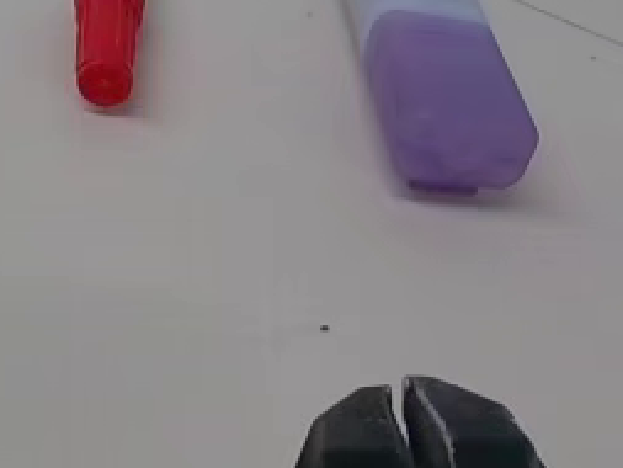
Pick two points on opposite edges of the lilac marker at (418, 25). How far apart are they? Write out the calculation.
Real span ≈ 2.7 cm
Opposite edges: (354, 51), (478, 1)
Span in pixels = √((478 − 354)² + (51 − 1)²) = 134 px
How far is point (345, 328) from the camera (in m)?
0.146
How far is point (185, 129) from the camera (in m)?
0.170
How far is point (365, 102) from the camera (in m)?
0.188
